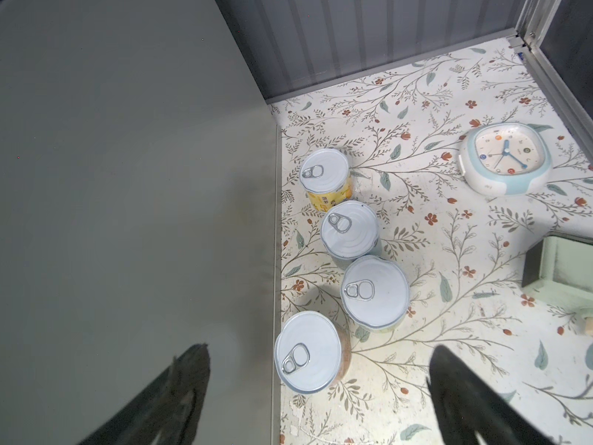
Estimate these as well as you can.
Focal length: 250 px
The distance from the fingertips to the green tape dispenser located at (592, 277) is 0.292 m.
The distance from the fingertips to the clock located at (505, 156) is 0.371 m.
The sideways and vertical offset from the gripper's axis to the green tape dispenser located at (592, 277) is 0.258 m to the right and 0.064 m down.
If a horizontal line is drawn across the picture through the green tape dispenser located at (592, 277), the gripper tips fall below it.
